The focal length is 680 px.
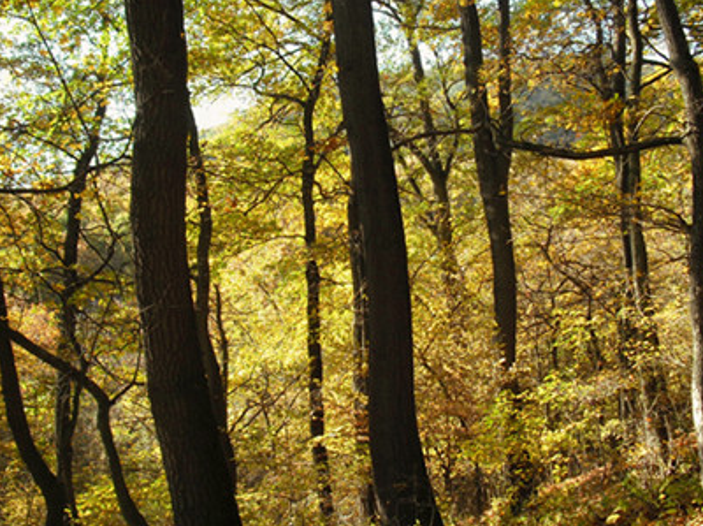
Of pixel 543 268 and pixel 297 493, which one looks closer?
pixel 297 493

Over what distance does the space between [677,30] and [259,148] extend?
748cm

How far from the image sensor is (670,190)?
1254 cm

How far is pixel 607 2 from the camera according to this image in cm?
1273

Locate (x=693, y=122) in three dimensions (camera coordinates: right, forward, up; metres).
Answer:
(2.68, 5.63, 1.10)

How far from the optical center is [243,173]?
11.3 m

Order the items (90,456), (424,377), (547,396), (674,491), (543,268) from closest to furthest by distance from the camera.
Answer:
(674,491), (547,396), (424,377), (543,268), (90,456)

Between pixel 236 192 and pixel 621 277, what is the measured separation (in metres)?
6.48

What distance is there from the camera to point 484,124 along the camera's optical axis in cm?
836

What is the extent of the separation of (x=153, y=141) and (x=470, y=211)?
11610 mm

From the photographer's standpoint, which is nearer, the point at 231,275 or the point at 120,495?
the point at 120,495

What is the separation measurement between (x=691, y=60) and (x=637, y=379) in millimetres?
4298

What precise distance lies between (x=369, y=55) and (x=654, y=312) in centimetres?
621

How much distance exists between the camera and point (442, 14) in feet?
35.8

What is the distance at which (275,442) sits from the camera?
1233 cm

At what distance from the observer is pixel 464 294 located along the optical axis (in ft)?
38.7

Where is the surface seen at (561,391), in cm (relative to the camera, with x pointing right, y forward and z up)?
(265, 880, -163)

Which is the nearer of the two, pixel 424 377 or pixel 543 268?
pixel 424 377

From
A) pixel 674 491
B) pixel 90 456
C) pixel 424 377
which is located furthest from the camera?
pixel 90 456

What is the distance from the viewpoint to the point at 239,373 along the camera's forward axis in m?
16.2

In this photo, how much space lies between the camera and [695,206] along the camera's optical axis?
5651 millimetres

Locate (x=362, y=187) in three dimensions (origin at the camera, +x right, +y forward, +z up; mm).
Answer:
(107, 7071, 768)

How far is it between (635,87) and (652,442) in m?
6.00
